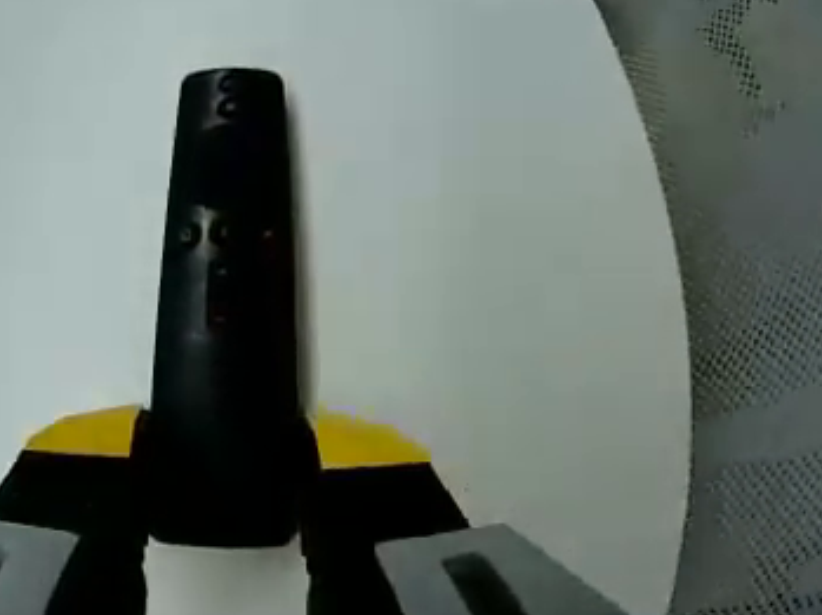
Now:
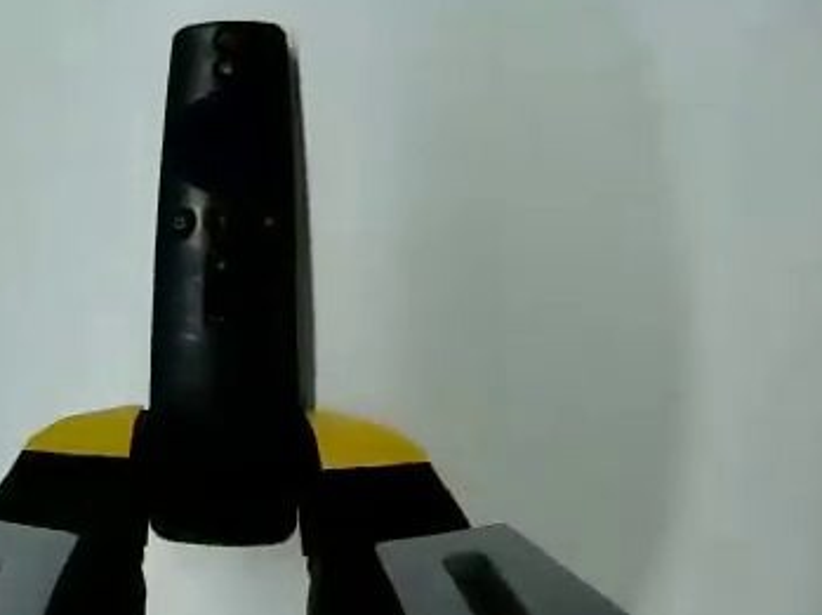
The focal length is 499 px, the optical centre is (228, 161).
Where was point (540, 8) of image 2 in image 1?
[23, 56]
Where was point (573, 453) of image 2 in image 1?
out of view
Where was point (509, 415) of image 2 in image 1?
out of view
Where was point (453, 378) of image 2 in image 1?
out of view
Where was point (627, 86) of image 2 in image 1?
[49, 120]
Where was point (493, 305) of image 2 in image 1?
out of view
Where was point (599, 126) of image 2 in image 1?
out of view
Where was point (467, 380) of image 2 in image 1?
out of view
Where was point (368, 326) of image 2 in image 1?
out of view
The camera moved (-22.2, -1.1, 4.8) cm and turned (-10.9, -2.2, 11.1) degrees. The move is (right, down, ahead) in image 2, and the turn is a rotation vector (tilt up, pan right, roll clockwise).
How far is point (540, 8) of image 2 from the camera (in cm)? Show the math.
Match in image 1: (23, 56)
Lens distortion: too large to triangulate
Estimated depth ≈ 16.1 cm
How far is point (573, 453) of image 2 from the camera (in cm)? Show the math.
Match in image 1: out of view, so can't triangulate
Estimated depth ≈ 10.7 cm
